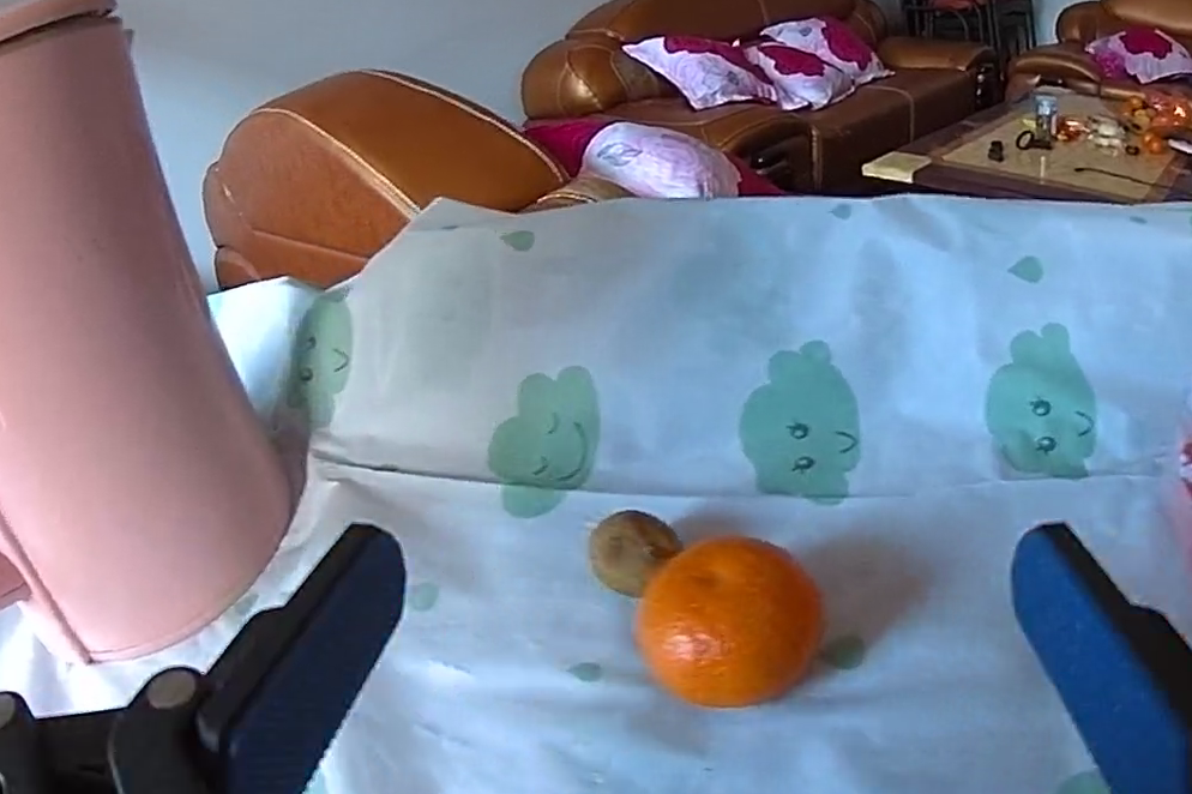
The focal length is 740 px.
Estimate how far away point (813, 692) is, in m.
0.173
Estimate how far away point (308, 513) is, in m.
0.241
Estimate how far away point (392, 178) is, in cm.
100.9
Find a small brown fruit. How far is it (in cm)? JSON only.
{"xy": [630, 542], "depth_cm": 20.3}
